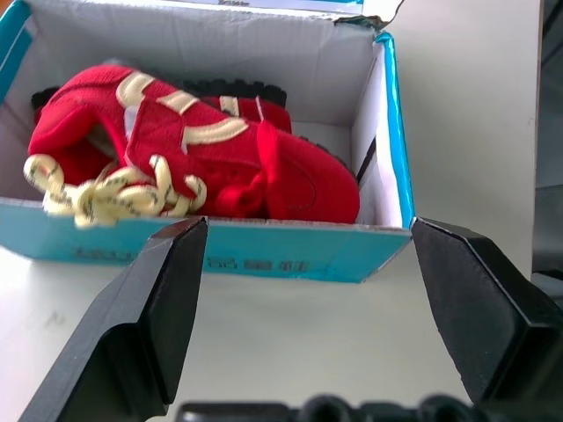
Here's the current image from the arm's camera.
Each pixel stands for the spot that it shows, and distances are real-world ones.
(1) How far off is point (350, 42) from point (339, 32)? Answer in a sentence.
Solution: It's about 0.3 inches.
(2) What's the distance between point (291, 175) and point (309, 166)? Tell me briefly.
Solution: About 0.4 inches, straight-line.
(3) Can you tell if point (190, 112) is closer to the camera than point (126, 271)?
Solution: Nope
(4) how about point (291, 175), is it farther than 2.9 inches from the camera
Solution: Yep
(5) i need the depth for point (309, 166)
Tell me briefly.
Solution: Maybe 6.8 inches.
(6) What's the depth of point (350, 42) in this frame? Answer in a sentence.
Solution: It's 7.7 inches away.
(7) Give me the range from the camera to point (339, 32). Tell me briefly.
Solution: Close to 7.5 inches.
